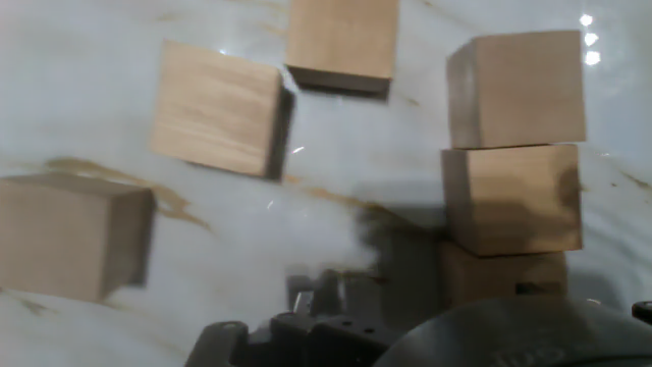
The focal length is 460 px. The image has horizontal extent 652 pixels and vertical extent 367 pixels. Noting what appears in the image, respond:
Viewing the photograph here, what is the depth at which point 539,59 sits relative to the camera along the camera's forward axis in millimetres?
243

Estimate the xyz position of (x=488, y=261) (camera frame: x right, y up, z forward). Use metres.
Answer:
(0.086, -0.042, 0.254)

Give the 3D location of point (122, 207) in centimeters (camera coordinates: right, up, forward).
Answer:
(-11.8, -1.2, 26.1)

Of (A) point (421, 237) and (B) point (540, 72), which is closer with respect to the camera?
(B) point (540, 72)

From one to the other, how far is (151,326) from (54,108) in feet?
0.51

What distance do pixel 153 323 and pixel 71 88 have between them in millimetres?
161

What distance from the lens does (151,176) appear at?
11.81 inches

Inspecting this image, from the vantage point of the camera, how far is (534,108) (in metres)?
0.25

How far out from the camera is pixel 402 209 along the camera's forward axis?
0.31 metres

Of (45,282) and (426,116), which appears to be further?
(426,116)

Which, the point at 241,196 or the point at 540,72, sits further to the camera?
the point at 241,196

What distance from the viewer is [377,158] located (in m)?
0.31

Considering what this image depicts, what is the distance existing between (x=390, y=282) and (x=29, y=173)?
0.25 m

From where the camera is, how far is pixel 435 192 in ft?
1.02

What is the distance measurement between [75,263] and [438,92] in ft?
0.78

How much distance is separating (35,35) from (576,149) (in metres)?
0.33

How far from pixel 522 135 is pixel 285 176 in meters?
0.15

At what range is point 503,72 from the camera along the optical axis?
0.24 meters

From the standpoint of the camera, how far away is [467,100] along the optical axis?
0.26 meters

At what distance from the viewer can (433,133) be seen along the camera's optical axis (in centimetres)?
30.6

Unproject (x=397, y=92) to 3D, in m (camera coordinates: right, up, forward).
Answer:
(0.043, 0.061, 0.303)
